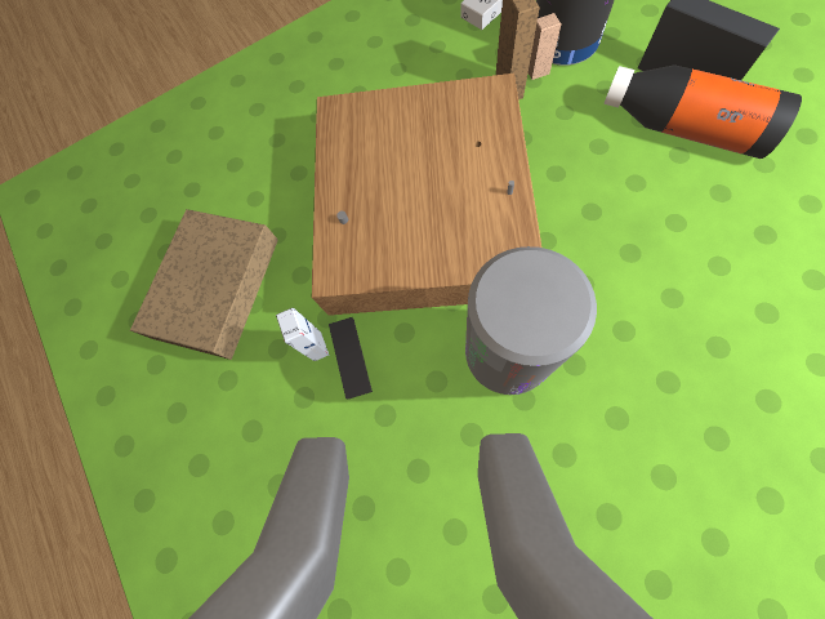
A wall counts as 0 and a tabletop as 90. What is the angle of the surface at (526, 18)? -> 1°
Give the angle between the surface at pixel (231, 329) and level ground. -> 89°
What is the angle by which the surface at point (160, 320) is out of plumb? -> 90°
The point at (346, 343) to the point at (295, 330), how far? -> 0.063 meters
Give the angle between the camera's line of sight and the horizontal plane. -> 71°
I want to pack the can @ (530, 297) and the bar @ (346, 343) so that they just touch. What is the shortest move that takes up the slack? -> 0.077 meters
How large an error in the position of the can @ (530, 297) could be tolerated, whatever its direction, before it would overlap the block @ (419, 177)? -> 0.009 meters
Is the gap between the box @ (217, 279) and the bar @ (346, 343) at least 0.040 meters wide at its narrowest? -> Yes
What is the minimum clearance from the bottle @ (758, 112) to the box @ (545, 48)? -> 0.058 meters
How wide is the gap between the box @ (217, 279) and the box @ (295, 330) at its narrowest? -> 0.056 meters
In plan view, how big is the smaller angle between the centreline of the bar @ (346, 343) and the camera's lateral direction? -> 74°
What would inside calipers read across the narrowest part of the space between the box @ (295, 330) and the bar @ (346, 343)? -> 0.006 meters
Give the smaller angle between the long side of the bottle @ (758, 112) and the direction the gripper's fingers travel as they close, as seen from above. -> 26°
